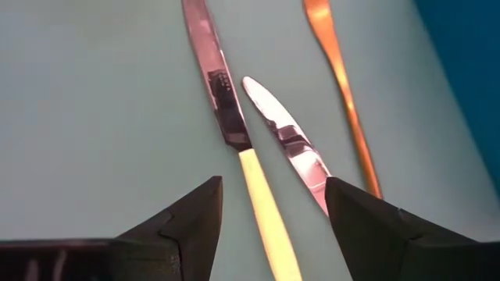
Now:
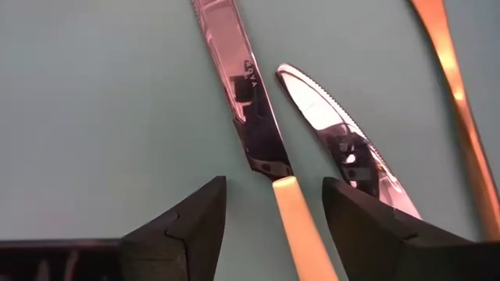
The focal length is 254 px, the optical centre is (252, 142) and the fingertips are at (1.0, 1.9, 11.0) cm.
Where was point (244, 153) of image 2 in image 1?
[220, 132]
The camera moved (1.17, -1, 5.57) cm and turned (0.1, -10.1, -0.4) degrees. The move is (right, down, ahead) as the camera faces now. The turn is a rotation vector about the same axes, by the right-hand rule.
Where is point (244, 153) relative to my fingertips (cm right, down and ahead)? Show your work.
In image 1: (220, 132)
Lens distortion: small
Corrected for the turn = (220, 132) rotated by (-0.1, 10.1, 0.4) degrees = (265, 132)
Parallax in x = 265 - 244 = 21 px
Pixels from centre = 265 - 252 = 13 px
Depth = (focal length × move right - pixels from centre × move ahead) / parallax = (254 × 1.17 - 13 × 5.57) / 21 = (297.18 - 72.41) / 21 = 224.77 / 21 = 10.7 cm
Right of the camera = (x - centre x) × depth / focal length = (244 - 252) × 10.7 / 254 = -0.3 cm
Down from the camera = (y - centre y) × depth / focal length = (153 - 142) × 10.7 / 254 = 0.5 cm
Offset = (right, down, depth) - fingertips = (-0.3, 0.5, 10.7) - (1.0, 1.9, 11.0) = (-1.3, -1.4, -0.3) cm
If I closed now, would that point be between the fingertips? maybe
